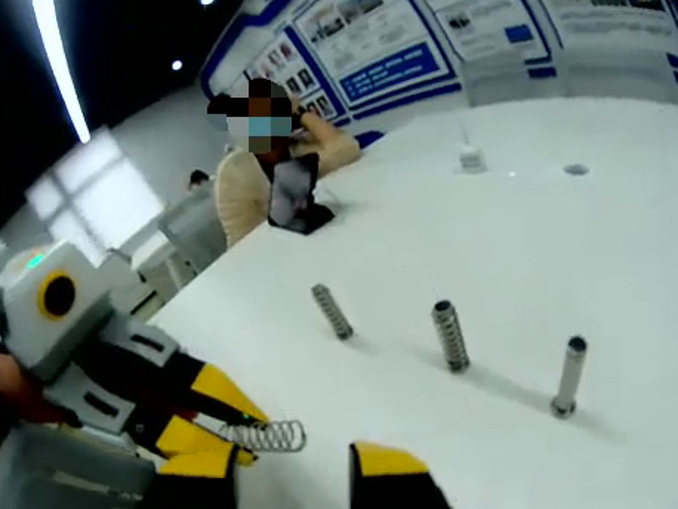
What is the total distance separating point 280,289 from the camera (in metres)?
0.425

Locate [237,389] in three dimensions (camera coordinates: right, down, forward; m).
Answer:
(-0.053, 0.071, 0.146)

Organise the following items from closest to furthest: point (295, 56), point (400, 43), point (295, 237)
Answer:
point (295, 237) < point (400, 43) < point (295, 56)

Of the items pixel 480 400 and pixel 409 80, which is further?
pixel 409 80

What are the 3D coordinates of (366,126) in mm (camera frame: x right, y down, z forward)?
(287, -1225, 2797)

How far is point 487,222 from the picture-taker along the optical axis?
330 mm

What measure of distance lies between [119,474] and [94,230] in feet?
14.127

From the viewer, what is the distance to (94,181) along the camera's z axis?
317.2cm

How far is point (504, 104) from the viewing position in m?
0.810

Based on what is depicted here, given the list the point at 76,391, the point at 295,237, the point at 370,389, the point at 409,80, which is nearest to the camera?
the point at 76,391

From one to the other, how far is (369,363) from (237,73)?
13.357ft

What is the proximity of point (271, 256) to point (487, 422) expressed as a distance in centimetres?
46.3

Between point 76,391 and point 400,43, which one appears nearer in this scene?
point 76,391

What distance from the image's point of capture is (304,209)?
0.558 metres

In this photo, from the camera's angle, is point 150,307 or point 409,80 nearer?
point 409,80

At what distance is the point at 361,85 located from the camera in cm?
245.6

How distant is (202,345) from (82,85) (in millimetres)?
4071

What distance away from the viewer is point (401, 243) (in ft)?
1.240

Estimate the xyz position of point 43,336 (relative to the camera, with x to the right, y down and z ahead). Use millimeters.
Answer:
(-152, 37, 103)

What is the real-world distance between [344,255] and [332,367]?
0.194 m

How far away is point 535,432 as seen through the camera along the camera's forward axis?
0.131 m

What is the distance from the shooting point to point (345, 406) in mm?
212

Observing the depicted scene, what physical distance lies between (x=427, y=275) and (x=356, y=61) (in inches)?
102.63
